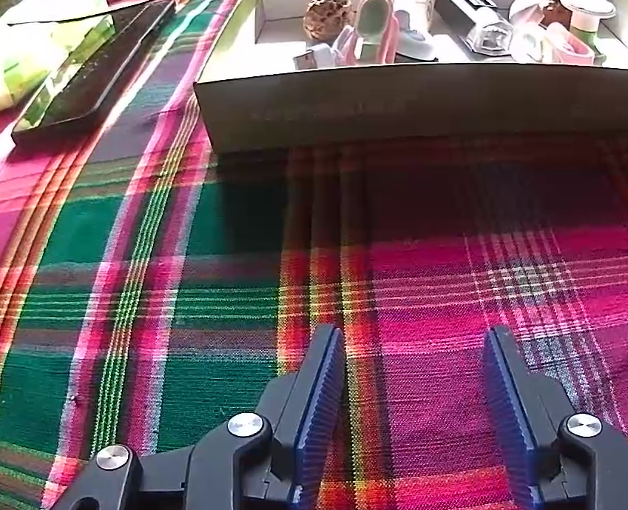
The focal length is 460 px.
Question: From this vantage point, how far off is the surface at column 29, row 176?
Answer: 8.6 in

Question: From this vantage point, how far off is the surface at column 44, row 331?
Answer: 6.0 in

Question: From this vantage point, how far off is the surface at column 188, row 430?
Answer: 4.9 in

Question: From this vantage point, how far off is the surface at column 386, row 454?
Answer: 4.4 in

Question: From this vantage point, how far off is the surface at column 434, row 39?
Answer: 9.2 in

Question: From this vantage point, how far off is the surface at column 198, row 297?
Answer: 6.0 in

